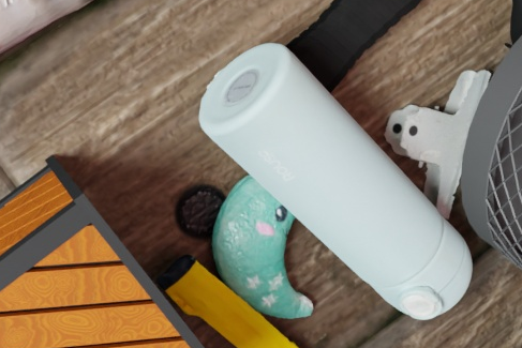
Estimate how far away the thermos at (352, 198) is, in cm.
59.1
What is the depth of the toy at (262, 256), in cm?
62.5
